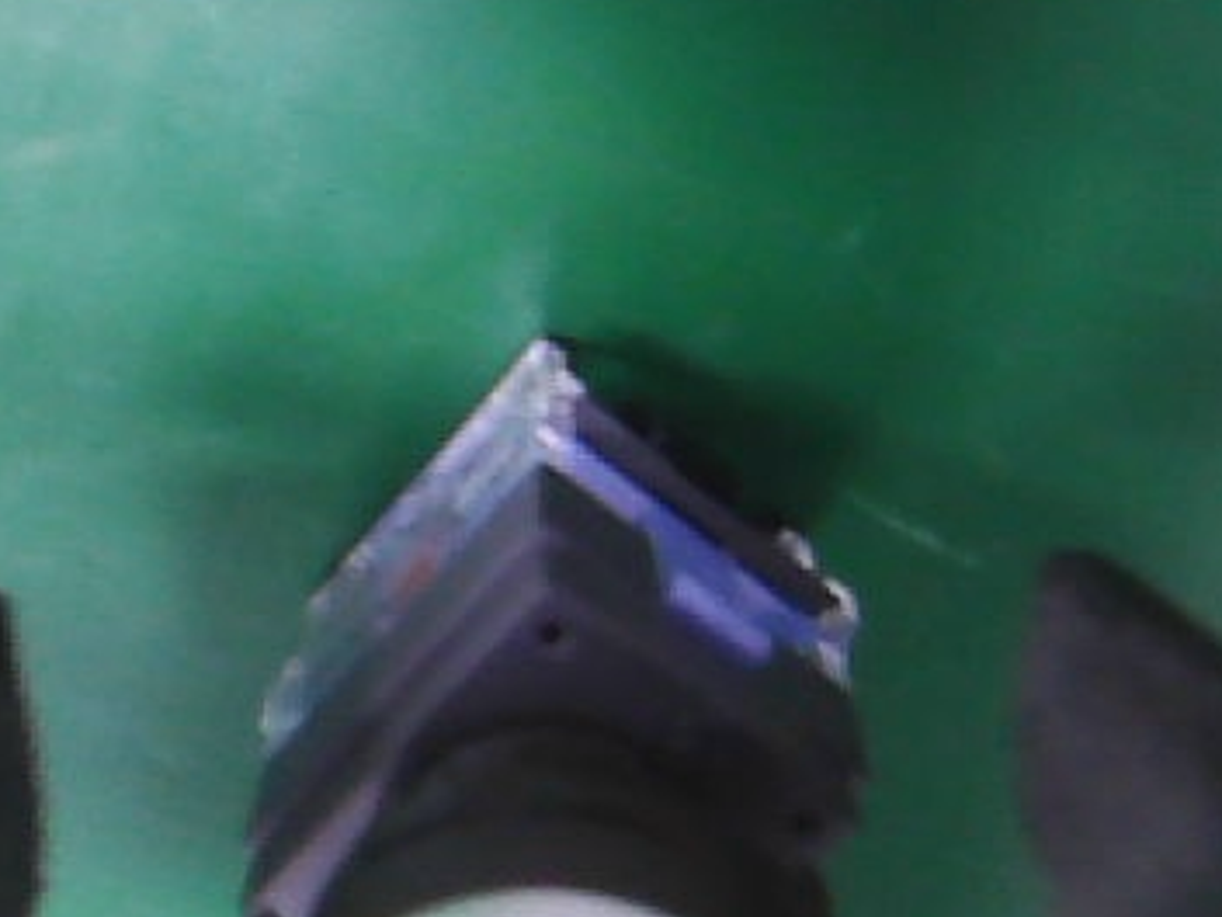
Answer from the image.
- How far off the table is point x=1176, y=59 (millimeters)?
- 0 millimetres.
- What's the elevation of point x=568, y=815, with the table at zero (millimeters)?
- 42 millimetres.
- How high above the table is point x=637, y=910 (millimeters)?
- 48 millimetres.
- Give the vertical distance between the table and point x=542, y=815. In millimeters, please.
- 42 millimetres.
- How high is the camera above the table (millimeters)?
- 130 millimetres.
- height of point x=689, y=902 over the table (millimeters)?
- 47 millimetres.
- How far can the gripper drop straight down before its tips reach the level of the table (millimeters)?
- 29 millimetres.
